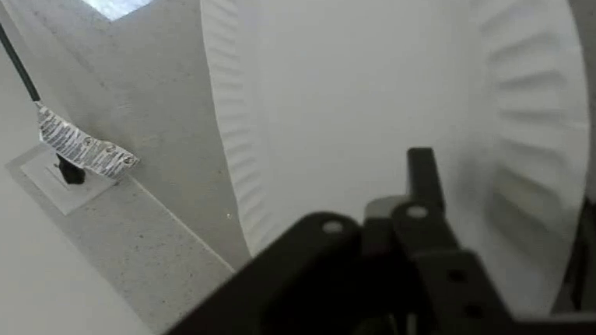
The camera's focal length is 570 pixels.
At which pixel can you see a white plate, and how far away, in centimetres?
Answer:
(x=353, y=25), 20.0 cm
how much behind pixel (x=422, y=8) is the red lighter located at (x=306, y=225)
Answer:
I'd need a view that shows the red lighter, and this one doesn't.
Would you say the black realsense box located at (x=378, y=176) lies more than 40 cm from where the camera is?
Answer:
This image doesn't seem to have a black realsense box in it.
